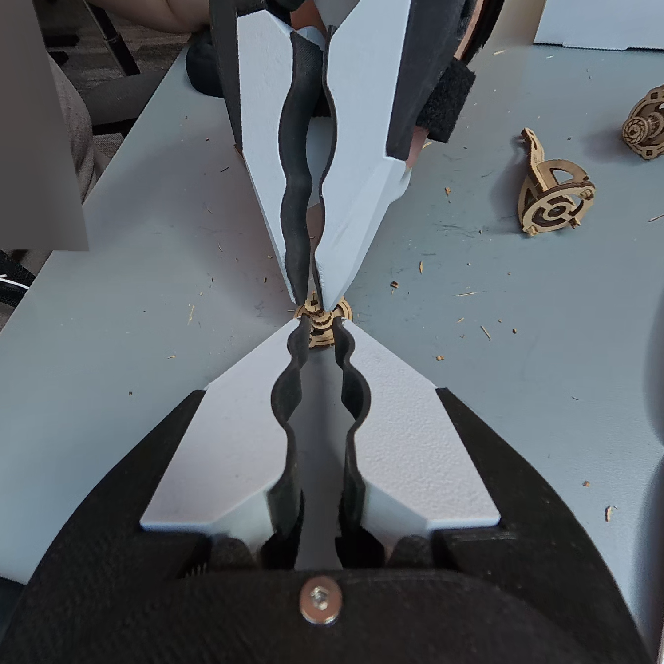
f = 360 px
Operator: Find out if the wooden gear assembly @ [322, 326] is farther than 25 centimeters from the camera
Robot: No
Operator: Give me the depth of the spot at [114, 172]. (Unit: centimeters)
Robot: Roughly 26.4 centimeters
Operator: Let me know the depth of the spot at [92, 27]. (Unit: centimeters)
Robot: Roughly 213.7 centimeters
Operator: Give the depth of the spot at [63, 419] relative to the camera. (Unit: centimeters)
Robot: Roughly 17.5 centimeters
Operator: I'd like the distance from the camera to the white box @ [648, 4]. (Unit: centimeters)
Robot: Roughly 22.5 centimeters
